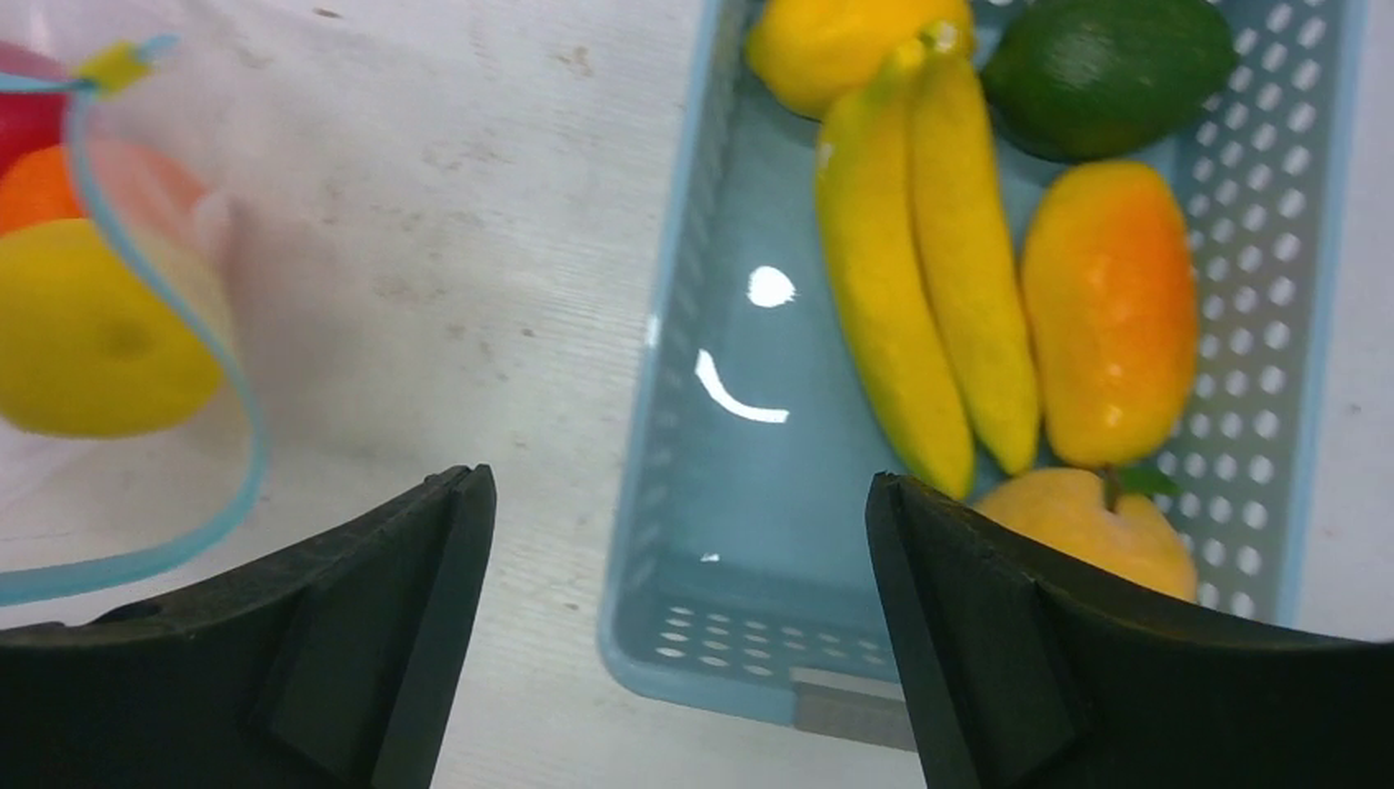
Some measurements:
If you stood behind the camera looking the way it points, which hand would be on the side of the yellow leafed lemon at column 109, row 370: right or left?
left
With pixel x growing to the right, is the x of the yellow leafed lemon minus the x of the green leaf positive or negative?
negative
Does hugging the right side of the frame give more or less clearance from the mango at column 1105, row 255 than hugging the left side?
less
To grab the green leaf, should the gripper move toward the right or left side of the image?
right
